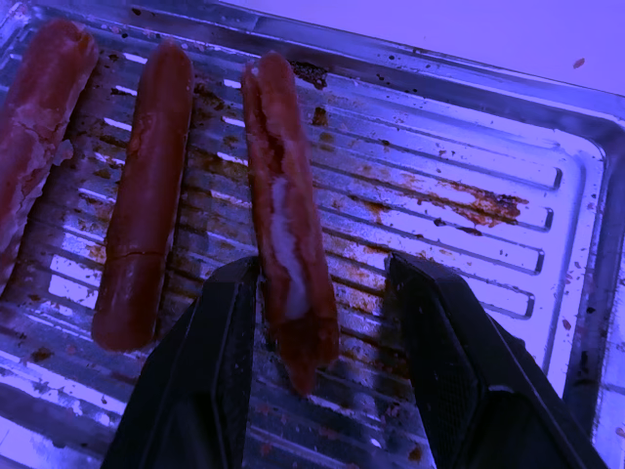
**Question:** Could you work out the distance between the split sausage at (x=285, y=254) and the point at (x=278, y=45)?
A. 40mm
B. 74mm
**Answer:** B

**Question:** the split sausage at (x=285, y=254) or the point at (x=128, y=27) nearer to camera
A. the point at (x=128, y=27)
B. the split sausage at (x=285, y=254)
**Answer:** B

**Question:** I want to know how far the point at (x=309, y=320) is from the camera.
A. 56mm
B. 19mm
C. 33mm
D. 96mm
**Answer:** D

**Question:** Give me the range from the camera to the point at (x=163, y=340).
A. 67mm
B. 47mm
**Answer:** A

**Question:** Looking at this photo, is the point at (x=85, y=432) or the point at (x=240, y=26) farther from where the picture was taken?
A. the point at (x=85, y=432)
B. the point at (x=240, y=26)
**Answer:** B

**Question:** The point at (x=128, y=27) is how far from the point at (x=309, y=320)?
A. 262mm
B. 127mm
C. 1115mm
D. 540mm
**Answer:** B

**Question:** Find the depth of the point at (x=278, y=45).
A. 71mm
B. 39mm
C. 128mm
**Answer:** C

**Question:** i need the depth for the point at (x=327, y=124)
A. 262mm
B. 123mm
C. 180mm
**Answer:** B

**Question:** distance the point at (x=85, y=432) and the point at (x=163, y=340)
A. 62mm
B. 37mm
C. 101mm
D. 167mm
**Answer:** A

